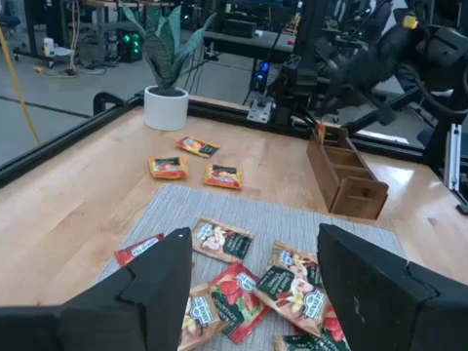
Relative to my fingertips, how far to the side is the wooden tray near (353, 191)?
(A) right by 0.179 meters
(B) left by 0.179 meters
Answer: A
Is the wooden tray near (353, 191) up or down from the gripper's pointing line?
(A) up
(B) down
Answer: B
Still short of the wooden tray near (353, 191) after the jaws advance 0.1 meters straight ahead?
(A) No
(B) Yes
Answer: B
